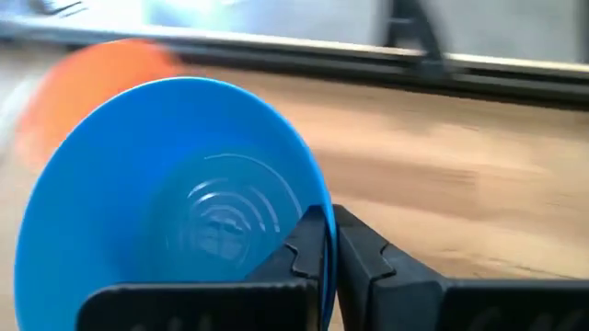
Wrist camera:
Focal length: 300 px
Q: Range to pixel column 41, row 312?
A: 0.108 meters
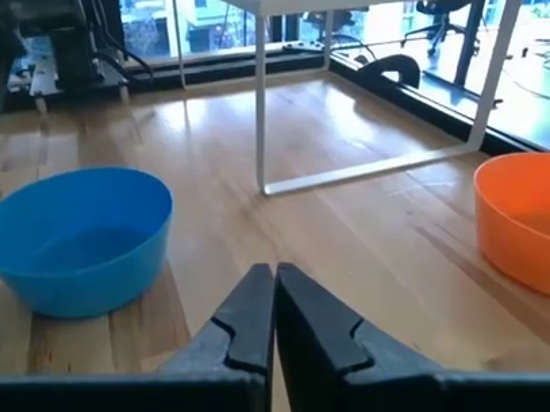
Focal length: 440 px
Q: Range to pixel column 196, row 301?
A: 0.270 meters
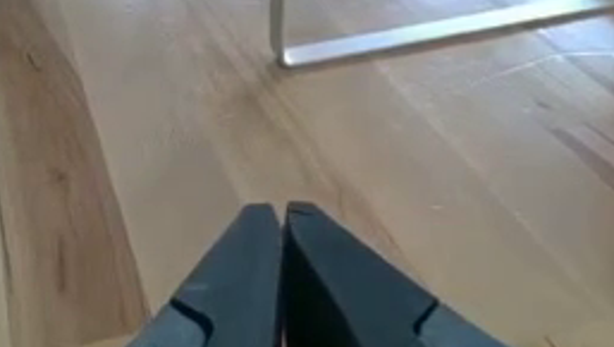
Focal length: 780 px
Q: Range to pixel column 256, row 123?
A: 0.337 meters
